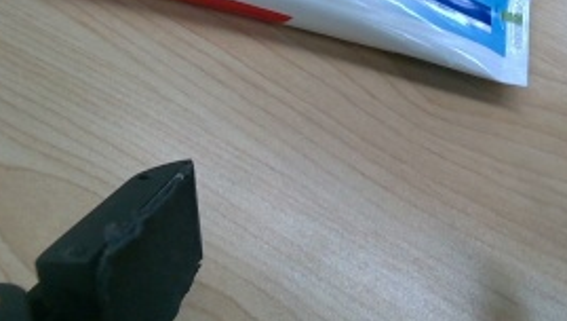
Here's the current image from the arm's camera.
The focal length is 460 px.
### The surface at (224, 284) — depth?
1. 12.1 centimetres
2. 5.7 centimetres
1

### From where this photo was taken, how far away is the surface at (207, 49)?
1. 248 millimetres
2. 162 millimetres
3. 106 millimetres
2

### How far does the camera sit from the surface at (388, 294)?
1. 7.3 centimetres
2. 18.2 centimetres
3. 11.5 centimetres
3

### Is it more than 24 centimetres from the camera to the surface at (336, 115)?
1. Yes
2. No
2

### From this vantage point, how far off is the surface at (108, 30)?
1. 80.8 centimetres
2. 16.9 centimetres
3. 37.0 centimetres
2

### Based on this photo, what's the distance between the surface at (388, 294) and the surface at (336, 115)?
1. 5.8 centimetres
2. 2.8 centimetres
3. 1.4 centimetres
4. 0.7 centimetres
1

